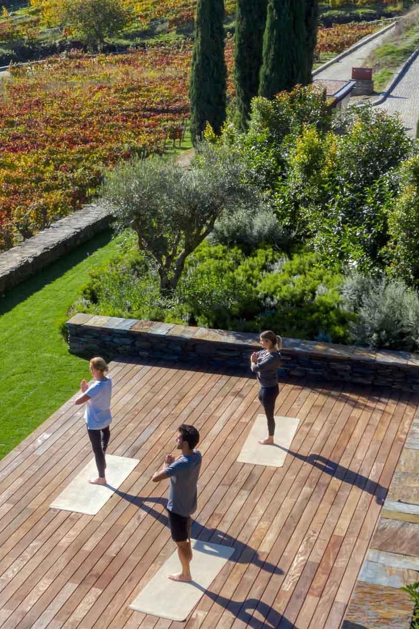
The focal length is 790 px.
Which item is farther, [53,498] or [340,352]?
[340,352]

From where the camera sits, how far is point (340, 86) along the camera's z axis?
3446 cm

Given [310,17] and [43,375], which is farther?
[310,17]

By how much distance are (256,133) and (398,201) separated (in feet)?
18.4

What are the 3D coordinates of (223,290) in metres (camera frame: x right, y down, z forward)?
(0.23, -0.41, 13.29)

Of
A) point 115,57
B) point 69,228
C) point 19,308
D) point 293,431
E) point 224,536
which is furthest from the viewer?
point 115,57

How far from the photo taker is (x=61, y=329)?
519 inches

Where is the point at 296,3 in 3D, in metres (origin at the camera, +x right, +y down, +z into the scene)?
(2.39, -8.55, 22.08)

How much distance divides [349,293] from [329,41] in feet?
134

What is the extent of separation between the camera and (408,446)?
28.7 feet

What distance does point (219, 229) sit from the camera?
15930 millimetres

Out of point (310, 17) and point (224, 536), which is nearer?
point (224, 536)

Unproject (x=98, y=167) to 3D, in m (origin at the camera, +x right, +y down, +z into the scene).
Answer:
(-3.18, -4.19, 22.60)

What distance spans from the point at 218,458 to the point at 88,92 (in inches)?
1195

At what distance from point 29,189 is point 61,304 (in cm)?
846

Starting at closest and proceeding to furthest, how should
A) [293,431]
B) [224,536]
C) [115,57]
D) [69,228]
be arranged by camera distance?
[224,536]
[293,431]
[69,228]
[115,57]

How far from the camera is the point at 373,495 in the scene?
8.69m

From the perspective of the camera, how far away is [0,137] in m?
28.3

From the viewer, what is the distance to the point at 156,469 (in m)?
9.32

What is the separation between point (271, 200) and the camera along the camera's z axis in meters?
16.5

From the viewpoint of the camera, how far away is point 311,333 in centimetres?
1215

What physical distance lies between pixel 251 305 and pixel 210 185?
2.09 meters

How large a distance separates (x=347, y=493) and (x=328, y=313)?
4251 mm
